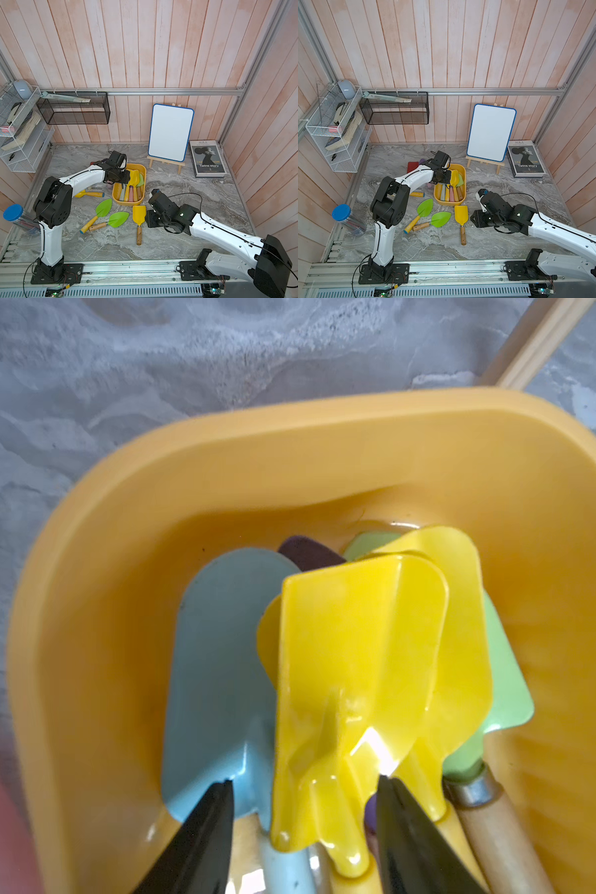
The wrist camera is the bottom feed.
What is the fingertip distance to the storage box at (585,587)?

11.0 centimetres

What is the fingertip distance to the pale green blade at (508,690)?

9.3 centimetres

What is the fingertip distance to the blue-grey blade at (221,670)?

4.1 centimetres

